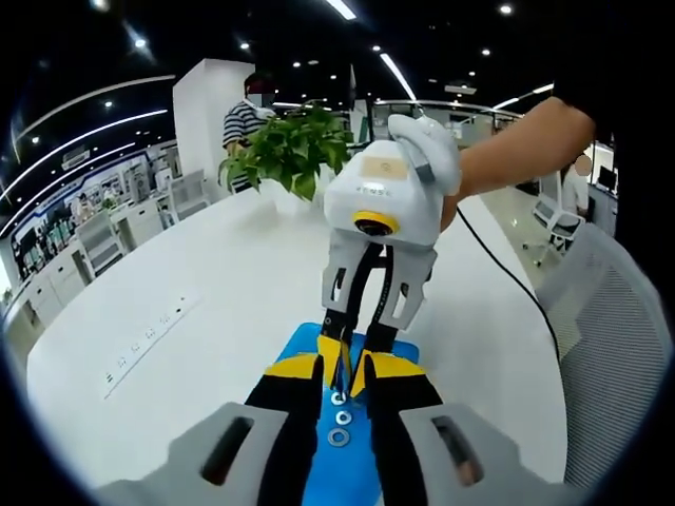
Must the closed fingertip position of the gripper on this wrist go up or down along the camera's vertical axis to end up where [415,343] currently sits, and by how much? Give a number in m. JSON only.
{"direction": "down", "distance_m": 0.050}

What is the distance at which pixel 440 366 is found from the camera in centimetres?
21.0

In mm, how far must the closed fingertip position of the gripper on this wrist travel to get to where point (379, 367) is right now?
28

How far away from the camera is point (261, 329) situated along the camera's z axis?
282 mm

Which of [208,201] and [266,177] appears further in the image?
[208,201]

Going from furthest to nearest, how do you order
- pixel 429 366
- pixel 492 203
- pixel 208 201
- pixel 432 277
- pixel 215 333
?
pixel 492 203, pixel 208 201, pixel 432 277, pixel 215 333, pixel 429 366

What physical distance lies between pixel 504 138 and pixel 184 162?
3.765 metres

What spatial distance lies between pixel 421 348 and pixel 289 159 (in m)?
0.514

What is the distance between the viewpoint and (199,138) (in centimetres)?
231.8

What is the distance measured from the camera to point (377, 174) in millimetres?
108

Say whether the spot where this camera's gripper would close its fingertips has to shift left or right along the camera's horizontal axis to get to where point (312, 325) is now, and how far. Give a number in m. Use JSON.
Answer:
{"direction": "left", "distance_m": 0.033}

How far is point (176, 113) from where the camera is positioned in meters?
2.220

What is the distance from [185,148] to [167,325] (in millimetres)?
3449

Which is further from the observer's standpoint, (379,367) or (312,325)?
(312,325)

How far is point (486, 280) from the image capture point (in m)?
0.326

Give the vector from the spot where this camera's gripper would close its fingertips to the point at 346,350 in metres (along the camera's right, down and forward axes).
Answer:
(0.000, 0.018, 0.049)

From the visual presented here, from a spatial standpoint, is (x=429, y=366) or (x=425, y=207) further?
(x=429, y=366)

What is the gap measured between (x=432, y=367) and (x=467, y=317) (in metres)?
0.098

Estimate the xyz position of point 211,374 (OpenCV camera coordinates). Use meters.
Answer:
(-0.161, 0.150, 0.211)

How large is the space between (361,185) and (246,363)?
0.803ft

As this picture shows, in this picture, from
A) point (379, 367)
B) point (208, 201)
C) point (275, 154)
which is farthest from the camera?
point (208, 201)

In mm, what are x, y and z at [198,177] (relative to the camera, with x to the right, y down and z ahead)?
(-1642, -873, 2067)

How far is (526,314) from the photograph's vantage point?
242 mm

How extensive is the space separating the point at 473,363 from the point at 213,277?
46.6cm

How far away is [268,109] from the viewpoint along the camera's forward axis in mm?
1252

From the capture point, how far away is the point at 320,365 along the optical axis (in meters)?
0.094

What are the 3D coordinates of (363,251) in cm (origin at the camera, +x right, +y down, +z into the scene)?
(1.7, -0.2, 17.2)
